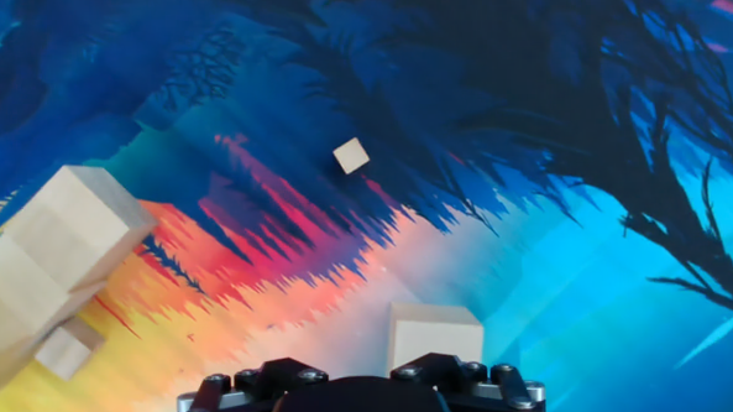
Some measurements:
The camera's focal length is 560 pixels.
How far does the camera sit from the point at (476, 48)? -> 43.0 cm
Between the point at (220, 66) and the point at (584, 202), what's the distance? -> 29.9 cm
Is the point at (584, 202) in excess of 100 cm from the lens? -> no
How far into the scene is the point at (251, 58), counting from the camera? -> 42.5 cm
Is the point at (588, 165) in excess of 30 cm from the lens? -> yes
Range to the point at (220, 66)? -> 42.5 cm
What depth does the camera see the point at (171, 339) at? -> 43.3 cm
